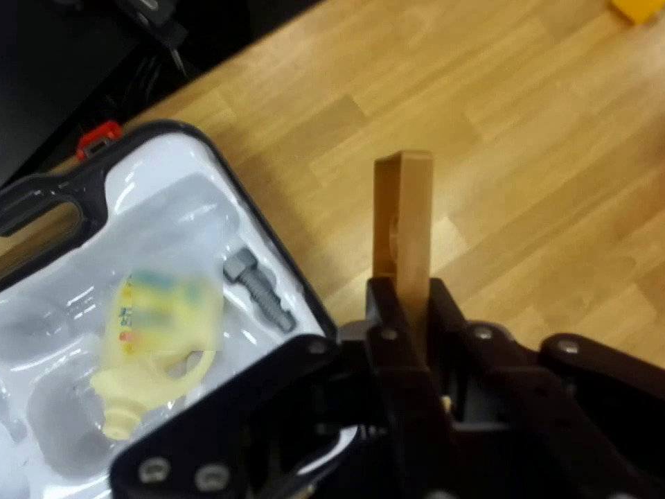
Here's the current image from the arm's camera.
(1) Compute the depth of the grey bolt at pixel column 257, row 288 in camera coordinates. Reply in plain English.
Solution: Relative to the camera, the grey bolt at pixel column 257, row 288 sits at a depth of 0.295 m.
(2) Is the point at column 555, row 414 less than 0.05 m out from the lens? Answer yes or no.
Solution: No
